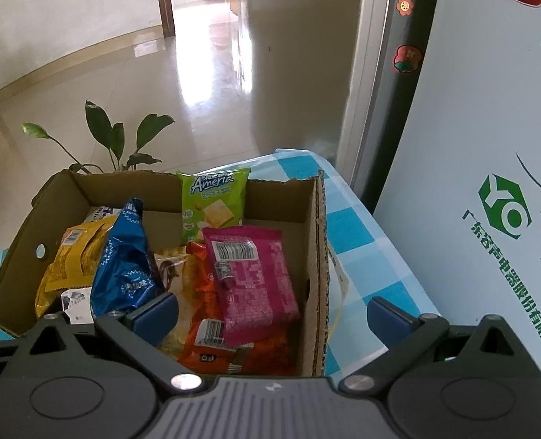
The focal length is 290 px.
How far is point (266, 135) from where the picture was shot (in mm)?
732

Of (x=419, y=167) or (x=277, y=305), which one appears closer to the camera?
(x=277, y=305)

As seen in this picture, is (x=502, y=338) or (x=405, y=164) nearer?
(x=502, y=338)

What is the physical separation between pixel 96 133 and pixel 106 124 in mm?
33

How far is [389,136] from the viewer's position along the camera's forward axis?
16.80 inches

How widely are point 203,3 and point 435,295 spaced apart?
12.758 feet

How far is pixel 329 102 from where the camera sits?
0.38m

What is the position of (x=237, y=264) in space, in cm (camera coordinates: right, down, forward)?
(-2.3, 3.1, 19.9)

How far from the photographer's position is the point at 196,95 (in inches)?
47.60

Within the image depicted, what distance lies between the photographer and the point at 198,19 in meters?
2.21

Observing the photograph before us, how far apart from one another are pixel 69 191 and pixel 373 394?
0.35m

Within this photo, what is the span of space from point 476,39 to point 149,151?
98.3 cm

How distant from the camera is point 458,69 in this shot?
0.23 meters

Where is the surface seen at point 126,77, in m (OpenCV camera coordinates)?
(-0.817, -0.812, 1.382)

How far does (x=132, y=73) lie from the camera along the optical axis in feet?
4.65

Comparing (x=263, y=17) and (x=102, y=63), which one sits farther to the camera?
(x=102, y=63)

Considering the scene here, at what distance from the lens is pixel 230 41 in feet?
5.56
